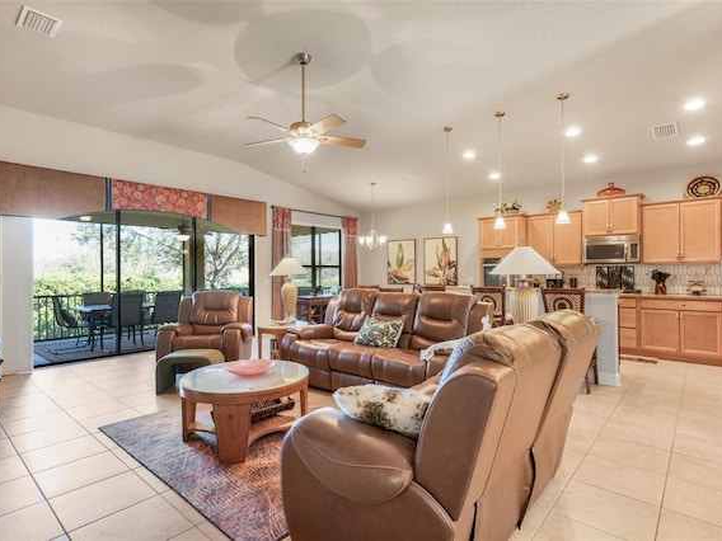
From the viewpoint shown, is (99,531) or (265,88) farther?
(265,88)

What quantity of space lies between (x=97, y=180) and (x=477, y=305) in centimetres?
517

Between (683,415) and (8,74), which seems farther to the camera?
(8,74)

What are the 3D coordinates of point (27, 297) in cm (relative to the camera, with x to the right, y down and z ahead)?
(-415, 34, 476)

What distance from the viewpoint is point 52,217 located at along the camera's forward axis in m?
4.84

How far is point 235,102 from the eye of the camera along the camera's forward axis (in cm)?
449

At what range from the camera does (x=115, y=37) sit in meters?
3.31

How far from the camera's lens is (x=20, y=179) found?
458cm

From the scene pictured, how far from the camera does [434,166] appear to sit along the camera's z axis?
6437mm

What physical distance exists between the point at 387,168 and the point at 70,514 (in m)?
5.87

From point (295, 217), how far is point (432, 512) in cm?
712

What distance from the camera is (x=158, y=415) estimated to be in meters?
3.28

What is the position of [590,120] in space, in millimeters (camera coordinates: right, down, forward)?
(2730, -1793, 4550)

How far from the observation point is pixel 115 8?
2.96 meters

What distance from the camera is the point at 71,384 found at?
4215mm

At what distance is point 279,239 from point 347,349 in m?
4.20

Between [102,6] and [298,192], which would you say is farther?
[298,192]

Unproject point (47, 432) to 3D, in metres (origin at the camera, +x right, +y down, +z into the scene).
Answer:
(-2.42, 1.25, 2.95)

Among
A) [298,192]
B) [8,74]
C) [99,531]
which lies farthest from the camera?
[298,192]

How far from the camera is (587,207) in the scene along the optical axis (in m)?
5.91

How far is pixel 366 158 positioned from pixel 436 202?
2526mm

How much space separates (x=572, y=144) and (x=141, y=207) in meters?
6.12

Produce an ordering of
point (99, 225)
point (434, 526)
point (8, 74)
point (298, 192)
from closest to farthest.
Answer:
point (434, 526) < point (8, 74) < point (99, 225) < point (298, 192)
